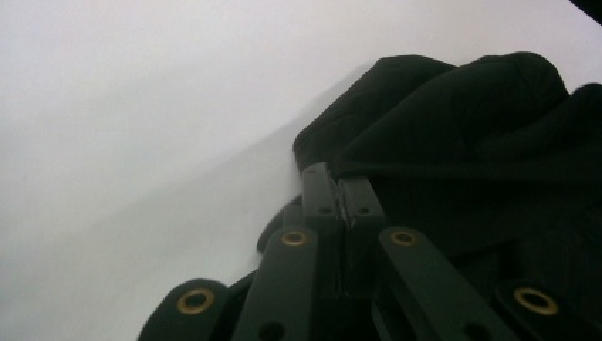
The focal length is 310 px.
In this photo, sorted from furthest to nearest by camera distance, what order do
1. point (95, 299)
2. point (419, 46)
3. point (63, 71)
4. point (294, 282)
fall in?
1. point (419, 46)
2. point (63, 71)
3. point (95, 299)
4. point (294, 282)

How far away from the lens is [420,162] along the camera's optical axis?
0.549 feet

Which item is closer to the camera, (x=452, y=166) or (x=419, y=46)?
(x=452, y=166)

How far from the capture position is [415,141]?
0.166 metres

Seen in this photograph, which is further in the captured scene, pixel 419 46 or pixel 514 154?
pixel 419 46

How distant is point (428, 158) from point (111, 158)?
0.549ft

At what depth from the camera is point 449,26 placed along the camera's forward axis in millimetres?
299

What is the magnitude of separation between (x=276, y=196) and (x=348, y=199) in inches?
3.43

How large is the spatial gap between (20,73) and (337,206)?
18.9 cm

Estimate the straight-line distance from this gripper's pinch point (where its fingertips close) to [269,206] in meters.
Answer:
0.061

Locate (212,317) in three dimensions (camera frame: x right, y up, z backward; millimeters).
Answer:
(-16, -26, -54)

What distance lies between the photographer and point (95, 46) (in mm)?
185

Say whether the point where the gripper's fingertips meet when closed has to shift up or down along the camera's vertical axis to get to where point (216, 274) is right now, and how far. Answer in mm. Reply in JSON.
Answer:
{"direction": "down", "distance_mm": 42}

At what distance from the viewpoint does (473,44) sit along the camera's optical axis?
0.295m

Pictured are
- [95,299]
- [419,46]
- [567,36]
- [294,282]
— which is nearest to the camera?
[294,282]

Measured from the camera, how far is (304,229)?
0.075m

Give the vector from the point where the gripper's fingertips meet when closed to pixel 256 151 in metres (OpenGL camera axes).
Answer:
(-0.036, 0.019, -0.067)

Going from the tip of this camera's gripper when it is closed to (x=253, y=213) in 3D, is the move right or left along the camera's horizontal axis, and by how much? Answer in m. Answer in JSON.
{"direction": "left", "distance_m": 0.035}

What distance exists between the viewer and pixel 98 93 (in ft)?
0.562

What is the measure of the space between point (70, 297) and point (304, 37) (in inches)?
8.42

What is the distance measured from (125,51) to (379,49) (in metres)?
0.187

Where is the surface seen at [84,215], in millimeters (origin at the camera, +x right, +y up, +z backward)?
(-100, -21, -142)

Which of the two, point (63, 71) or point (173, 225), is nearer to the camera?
point (173, 225)

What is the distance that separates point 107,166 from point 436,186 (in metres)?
0.173

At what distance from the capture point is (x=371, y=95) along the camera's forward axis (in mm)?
179

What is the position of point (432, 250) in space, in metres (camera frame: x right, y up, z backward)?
(0.028, -0.017, -0.066)

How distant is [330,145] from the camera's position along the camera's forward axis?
168mm
